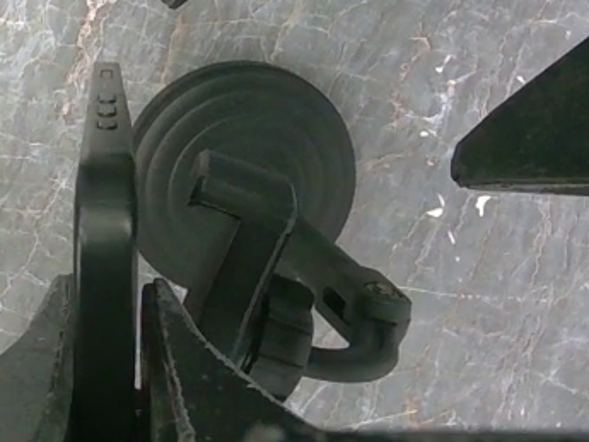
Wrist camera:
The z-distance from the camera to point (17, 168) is 31.7 centimeters.
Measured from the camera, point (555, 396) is 46.7 centimeters away.
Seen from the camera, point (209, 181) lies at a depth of 15.5 centimeters.
